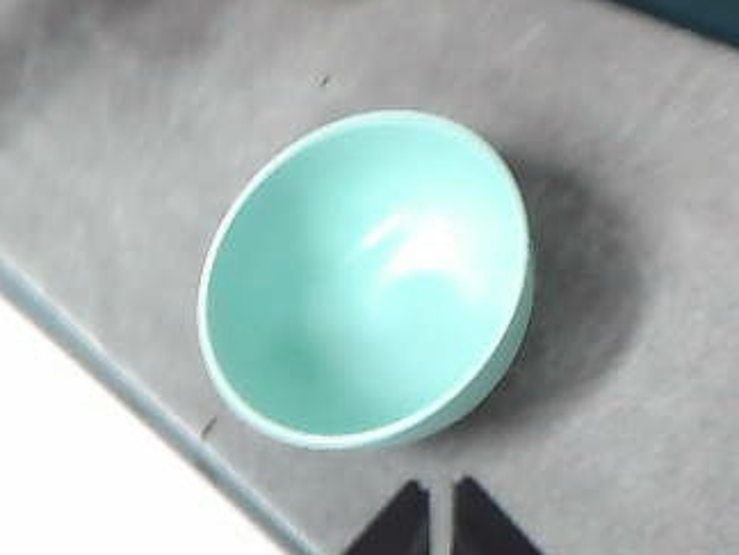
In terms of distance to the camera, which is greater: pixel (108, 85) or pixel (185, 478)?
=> pixel (108, 85)
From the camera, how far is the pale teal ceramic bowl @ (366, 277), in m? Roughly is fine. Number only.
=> 0.40
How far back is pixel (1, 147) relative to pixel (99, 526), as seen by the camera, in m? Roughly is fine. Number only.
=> 0.12
